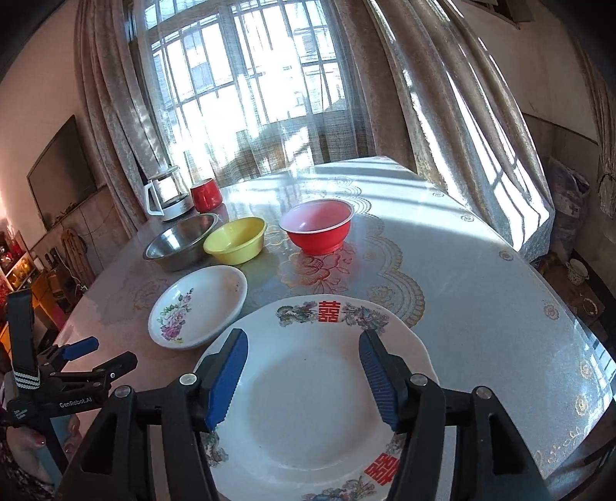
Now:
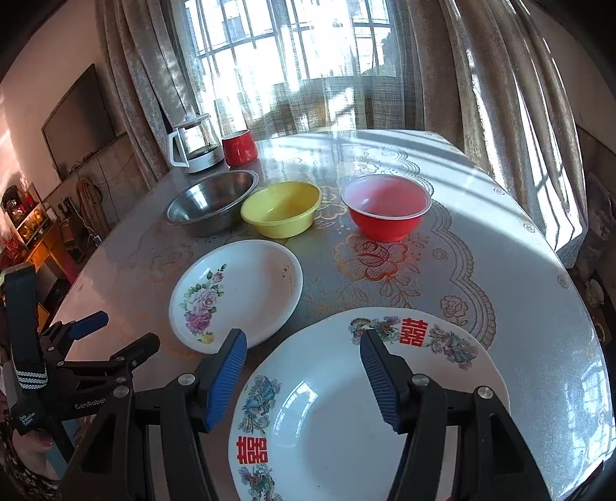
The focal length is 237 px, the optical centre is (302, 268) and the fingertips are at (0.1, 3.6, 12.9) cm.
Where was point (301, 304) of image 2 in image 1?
[248, 309]
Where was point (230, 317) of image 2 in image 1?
[196, 326]
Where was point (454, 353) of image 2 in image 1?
[367, 323]
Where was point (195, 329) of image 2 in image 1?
[169, 337]
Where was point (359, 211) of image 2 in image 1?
[290, 231]
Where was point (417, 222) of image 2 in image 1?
[346, 232]
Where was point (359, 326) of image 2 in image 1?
[284, 312]
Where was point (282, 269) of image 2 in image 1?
[235, 285]
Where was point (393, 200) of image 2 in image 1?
[323, 218]
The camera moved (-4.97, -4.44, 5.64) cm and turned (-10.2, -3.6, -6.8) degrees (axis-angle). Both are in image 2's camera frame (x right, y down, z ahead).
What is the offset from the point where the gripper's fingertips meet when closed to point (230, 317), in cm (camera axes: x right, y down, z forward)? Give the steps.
Same point in image 1: (196, 326)
Lens distortion: small
Corrected for the turn = (196, 326) rotated by (10.2, 3.6, 6.8) degrees = (212, 271)
Disparity in y = 271 - 317 = -46 px
Pixels from centre = 271 - 268 = 3 px
Depth = (focal length · move down - pixels from centre · move ahead) / disparity = (237 · (-4.44) - 3 · 5.64) / (-46) = (-1052.28 - 16.92) / (-46) = -1069.2 / (-46) = 23.2 cm
Right of the camera ≈ -7.5 cm
Down from the camera ≈ 5.1 cm
Offset = (right, down, depth) - fingertips = (-7.5, 5.1, 23.2) - (0.1, 3.6, 12.9) = (-7.6, 1.5, 10.3) cm
Would closing now pinch that exact spot? no
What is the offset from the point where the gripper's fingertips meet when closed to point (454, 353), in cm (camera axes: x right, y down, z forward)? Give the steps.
Same point in image 1: (367, 323)
Lens distortion: too large to triangulate
Depth ≈ 14.3 cm
Right of the camera ≈ 11.5 cm
Down from the camera ≈ 6.4 cm
Offset = (right, down, depth) - fingertips = (11.5, 6.4, 14.3) - (0.1, 3.6, 12.9) = (11.4, 2.8, 1.4) cm
Would closing now pinch that exact spot? no
